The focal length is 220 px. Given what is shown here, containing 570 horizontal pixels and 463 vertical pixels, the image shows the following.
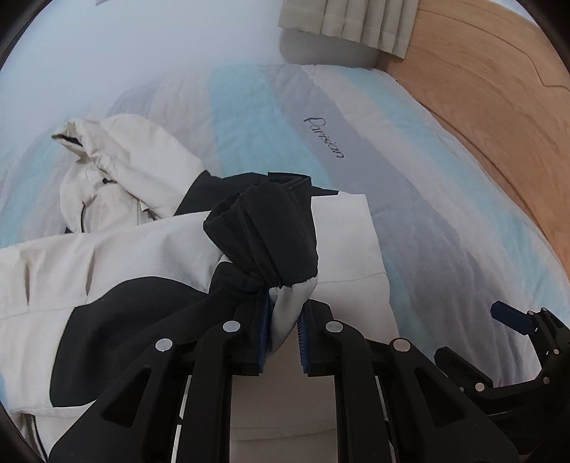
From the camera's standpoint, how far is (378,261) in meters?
0.184

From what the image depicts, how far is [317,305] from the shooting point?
3.75 inches

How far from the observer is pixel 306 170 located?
1.035 feet

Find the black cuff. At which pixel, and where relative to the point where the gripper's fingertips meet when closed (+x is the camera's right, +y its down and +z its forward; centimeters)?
[270,232], offset (-0.5, -3.6, -3.4)

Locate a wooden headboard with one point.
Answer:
[491,106]

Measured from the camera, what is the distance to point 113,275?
0.155m

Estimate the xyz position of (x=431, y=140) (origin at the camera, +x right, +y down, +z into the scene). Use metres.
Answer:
(0.381, -0.244, 0.429)

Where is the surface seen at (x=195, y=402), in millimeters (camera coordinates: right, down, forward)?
(-23, 45, 43)

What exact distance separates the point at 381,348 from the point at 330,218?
164 millimetres

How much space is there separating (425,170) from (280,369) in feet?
1.345

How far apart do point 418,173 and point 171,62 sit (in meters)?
0.766

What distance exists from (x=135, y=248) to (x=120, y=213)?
0.074 metres

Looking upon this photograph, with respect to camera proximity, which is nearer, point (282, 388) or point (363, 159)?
point (282, 388)

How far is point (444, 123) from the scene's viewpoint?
492 millimetres

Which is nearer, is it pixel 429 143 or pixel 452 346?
pixel 452 346

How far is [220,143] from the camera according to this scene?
338mm

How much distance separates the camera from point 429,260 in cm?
22.3

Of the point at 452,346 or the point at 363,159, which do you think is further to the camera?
the point at 363,159

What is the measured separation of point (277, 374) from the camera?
5.34 inches
